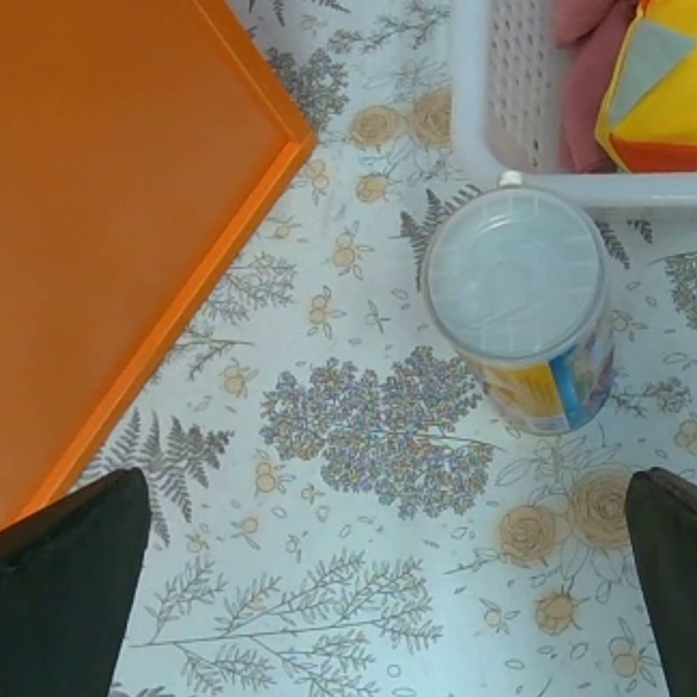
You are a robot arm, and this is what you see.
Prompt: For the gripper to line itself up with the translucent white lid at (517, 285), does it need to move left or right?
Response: Right.

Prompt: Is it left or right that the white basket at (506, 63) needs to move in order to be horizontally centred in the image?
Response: Left.

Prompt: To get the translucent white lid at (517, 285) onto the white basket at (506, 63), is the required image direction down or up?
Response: Up.

